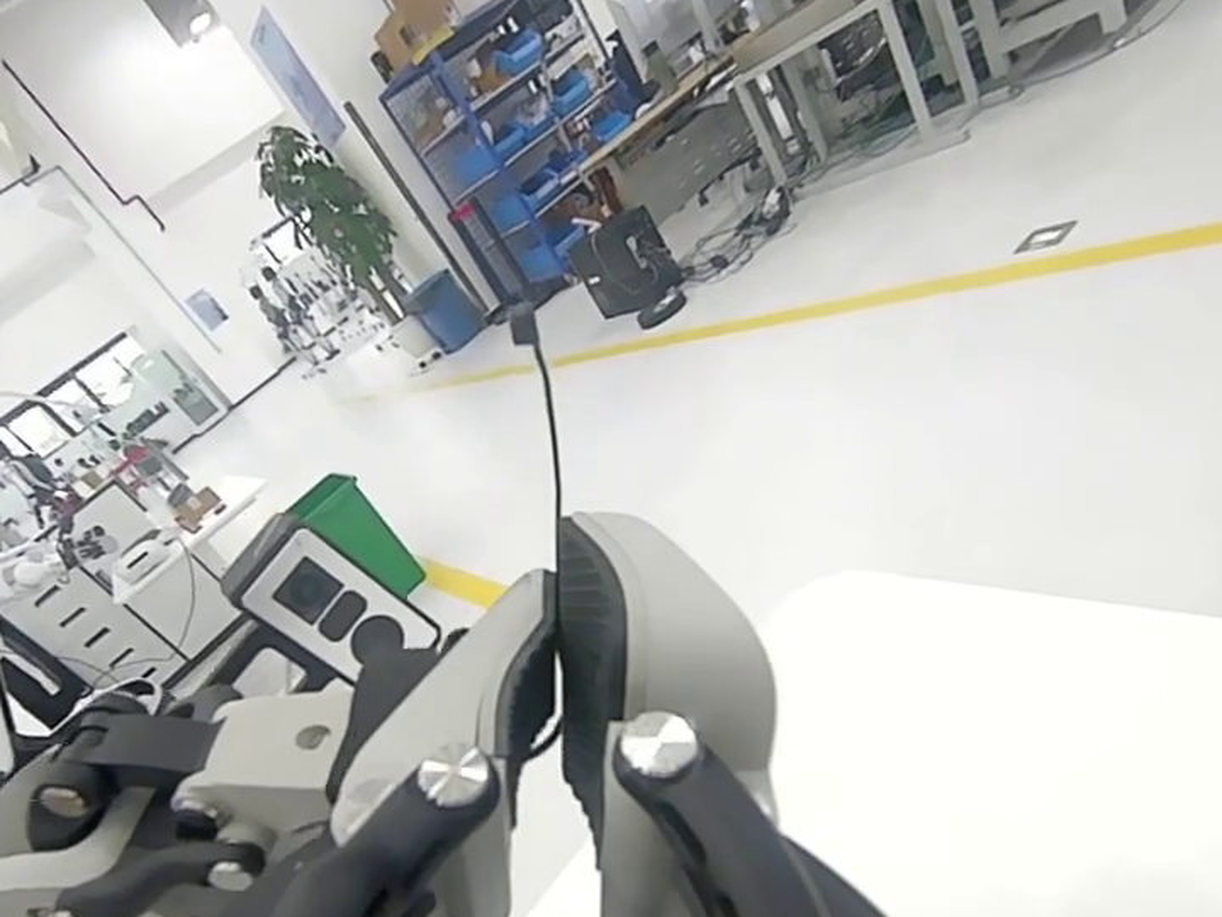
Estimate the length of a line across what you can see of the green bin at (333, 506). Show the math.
Actual size ≈ 49.8 cm
Edges: (311, 487), (424, 580)
Size in the image = √((424 - 311)² + (580 - 487)²) = 146 px
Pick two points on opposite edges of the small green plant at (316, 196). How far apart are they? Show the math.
Actual size ≈ 120.2 cm
Edges: (262, 142), (398, 277)
Size in the image = √((398 - 262)² + (277 - 142)²) = 192 px
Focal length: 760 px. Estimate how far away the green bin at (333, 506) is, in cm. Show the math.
Depth = focal length × actual size / size in the image = 760 × 49.8 / 146 = 259.2 cm
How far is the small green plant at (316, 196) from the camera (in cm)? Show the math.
Depth = focal length × actual size / size in the image = 760 × 120.2 / 192 = 475.8 cm
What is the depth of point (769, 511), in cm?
186.1
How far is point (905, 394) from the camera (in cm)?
191.1
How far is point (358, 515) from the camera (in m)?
2.522
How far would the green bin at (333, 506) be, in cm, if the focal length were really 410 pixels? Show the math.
Depth = focal length × actual size / size in the image = 410 × 49.8 / 146 = 139.8 cm
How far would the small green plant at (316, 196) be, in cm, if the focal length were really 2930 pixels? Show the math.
Depth = focal length × actual size / size in the image = 2930 × 120.2 / 192 = 1834.3 cm
